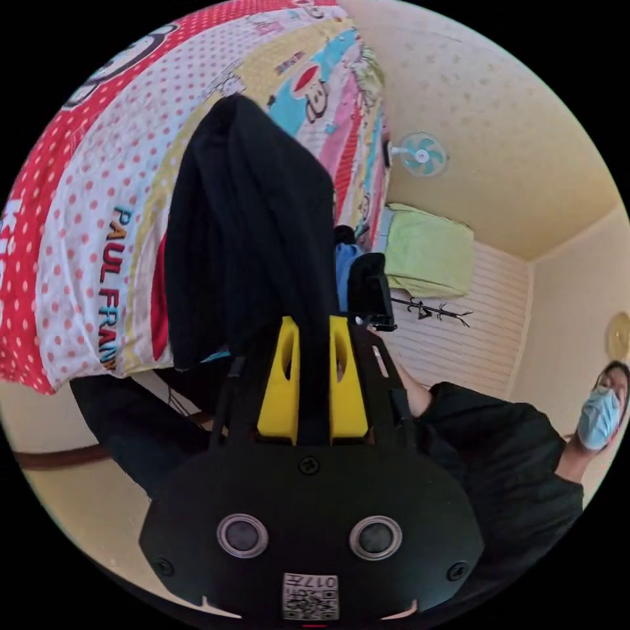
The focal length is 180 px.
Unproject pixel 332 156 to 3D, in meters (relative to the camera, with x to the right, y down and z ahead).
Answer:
(0.043, -0.459, 0.392)

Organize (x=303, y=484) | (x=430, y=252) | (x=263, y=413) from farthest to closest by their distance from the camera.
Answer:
(x=430, y=252) → (x=263, y=413) → (x=303, y=484)

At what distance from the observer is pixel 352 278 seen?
49.0 centimetres

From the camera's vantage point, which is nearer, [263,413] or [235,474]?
[235,474]

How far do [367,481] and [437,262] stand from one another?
2239mm

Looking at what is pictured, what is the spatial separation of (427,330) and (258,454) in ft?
8.009

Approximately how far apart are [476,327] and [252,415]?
8.978 ft

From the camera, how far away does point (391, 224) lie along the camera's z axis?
69.65 inches

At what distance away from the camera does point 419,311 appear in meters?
2.021

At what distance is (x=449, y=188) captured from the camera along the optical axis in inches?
45.94

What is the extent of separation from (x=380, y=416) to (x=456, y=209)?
2.306 meters

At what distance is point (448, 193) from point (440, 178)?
0.704 ft

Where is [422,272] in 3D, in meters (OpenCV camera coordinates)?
(1.143, -0.531, 1.775)

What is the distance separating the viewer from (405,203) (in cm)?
166.2

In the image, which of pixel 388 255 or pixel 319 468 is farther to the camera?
pixel 388 255

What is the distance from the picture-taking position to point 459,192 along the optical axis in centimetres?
115.2

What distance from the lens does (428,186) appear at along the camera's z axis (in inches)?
50.22

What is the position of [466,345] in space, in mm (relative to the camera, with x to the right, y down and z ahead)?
(1933, 318, 1917)

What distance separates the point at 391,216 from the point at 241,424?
2247 mm

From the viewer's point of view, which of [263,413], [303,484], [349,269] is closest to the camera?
[303,484]

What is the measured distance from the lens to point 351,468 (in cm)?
4.5

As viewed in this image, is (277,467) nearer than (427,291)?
Yes

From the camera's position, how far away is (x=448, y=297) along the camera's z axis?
1893 mm
